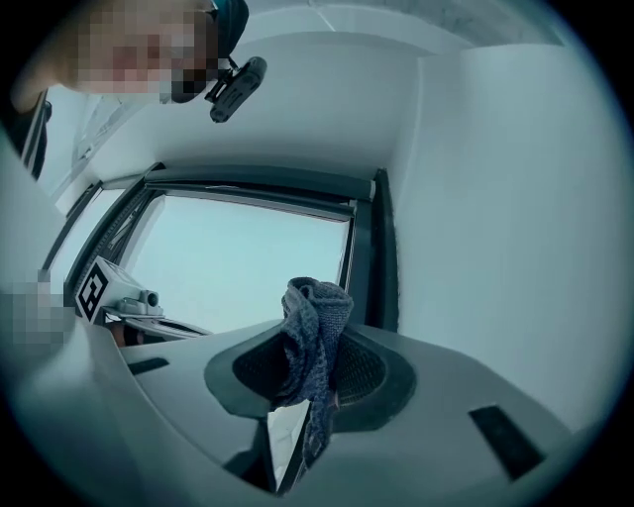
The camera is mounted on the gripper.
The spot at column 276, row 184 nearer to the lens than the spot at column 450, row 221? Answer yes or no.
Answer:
No.
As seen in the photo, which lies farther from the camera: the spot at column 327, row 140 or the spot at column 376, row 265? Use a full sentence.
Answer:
Depth comparison of the spot at column 327, row 140 and the spot at column 376, row 265: the farther is the spot at column 327, row 140.
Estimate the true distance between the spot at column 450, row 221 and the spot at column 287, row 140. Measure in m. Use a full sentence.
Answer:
The distance from the spot at column 450, row 221 to the spot at column 287, row 140 is 0.391 m.
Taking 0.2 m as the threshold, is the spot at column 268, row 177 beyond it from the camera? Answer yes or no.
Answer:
Yes.
